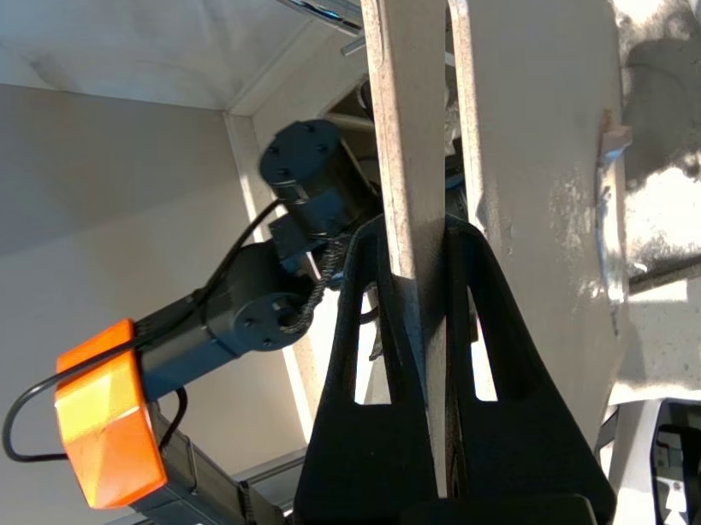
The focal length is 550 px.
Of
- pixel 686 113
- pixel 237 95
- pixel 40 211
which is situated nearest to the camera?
pixel 686 113

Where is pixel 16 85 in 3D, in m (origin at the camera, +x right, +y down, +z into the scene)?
(-0.530, -0.280, 0.868)

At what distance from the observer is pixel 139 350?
41.4 centimetres

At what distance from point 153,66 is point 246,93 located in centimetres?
18.3

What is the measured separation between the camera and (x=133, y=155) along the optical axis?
950 mm

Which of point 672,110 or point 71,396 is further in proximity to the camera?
point 672,110

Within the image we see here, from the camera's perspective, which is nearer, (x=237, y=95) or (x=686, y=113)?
(x=686, y=113)

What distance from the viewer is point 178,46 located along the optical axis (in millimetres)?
891

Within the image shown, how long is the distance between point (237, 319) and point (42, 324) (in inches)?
20.62

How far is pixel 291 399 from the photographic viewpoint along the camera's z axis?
96.4cm

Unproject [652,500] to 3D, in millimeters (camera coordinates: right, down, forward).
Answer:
(680, 537, 1217)

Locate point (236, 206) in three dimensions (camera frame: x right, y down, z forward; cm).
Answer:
(-21.6, -10.5, 103.8)

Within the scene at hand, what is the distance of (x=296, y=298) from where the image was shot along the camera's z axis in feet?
1.291

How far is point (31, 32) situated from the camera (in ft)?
2.568

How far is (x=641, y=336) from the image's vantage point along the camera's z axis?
560 millimetres

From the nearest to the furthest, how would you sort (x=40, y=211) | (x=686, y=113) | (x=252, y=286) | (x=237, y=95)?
(x=252, y=286) → (x=686, y=113) → (x=40, y=211) → (x=237, y=95)

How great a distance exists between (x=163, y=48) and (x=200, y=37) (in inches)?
2.54

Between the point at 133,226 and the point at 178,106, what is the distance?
275mm

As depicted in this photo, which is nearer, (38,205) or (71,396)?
(71,396)

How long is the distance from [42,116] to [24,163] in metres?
0.093

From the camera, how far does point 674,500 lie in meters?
1.183

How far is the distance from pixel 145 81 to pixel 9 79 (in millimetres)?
204

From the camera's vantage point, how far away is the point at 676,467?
1188 millimetres
